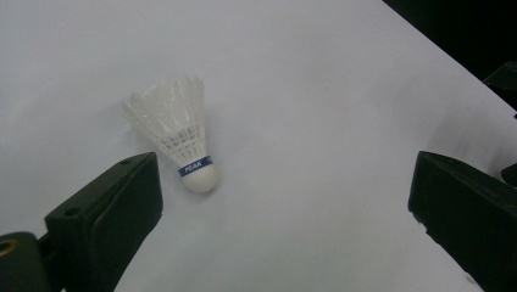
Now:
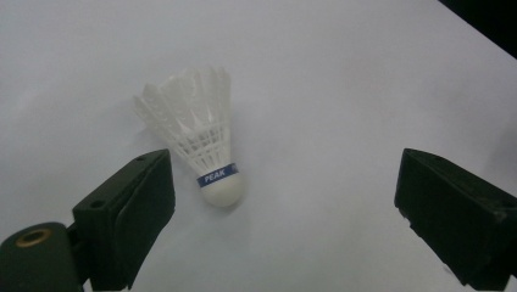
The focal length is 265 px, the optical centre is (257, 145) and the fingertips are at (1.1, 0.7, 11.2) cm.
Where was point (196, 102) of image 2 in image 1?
[175, 106]
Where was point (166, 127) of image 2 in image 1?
[150, 127]
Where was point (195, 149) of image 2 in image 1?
[176, 145]
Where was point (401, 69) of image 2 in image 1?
[354, 70]
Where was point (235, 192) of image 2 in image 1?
[211, 180]
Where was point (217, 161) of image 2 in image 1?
[195, 154]
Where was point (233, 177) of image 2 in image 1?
[209, 167]
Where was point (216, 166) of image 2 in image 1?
[194, 159]
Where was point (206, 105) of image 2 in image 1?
[184, 108]
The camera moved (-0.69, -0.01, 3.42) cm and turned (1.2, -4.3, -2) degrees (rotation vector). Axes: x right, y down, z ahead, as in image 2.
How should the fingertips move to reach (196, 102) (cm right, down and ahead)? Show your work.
Match in image 1: (175, 106)
Lens distortion: small
With the camera's turn undone = (175, 106) rotated by (-1.2, 4.3, 2) degrees = (198, 110)
Disparity in y = 110 − 102 = 8 px, too small to triangulate
Depth by eye ≈ 14.8 cm
Right of the camera = (x − centre x) × depth ÷ focal length = (196 − 257) × 14.8 ÷ 265 = -3.4 cm
Down from the camera = (y − centre y) × depth ÷ focal length = (102 − 145) × 14.8 ÷ 265 = -2.4 cm
From the fingertips = (right, down, depth) − fingertips = (-3.4, -2.4, 14.8) − (1.1, 0.7, 11.2) = (-4.5, -3.1, 3.6) cm
Between the fingers? no
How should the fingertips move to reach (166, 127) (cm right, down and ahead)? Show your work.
Match in image 1: (150, 127)
Lens distortion: small
With the camera's turn undone = (150, 127) rotated by (-1.2, 4.3, 2) degrees = (173, 130)
Disparity in x = 173 − 166 = 7 px, too small to triangulate
Depth by eye ≈ 14.7 cm
Right of the camera = (x − centre x) × depth ÷ focal length = (166 − 257) × 14.7 ÷ 265 = -5.0 cm
Down from the camera = (y − centre y) × depth ÷ focal length = (127 − 145) × 14.7 ÷ 265 = -1.0 cm
From the fingertips = (right, down, depth) − fingertips = (-5.0, -1.0, 14.7) − (1.1, 0.7, 11.2) = (-6.1, -1.7, 3.5) cm
Between the fingers? no
